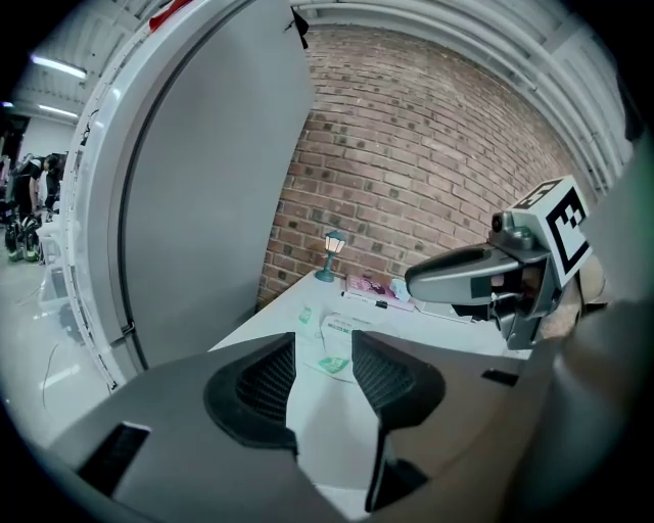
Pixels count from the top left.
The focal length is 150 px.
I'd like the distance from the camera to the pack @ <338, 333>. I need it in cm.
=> Depth: 20.1cm.
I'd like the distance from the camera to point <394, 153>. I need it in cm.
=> Depth: 54.4cm.
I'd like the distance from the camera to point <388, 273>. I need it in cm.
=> Depth: 61.8cm.
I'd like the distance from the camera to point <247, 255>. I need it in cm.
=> Depth: 47.8cm.
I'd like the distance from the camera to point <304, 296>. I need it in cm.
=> Depth: 38.1cm.
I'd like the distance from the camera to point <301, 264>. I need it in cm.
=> Depth: 65.9cm.
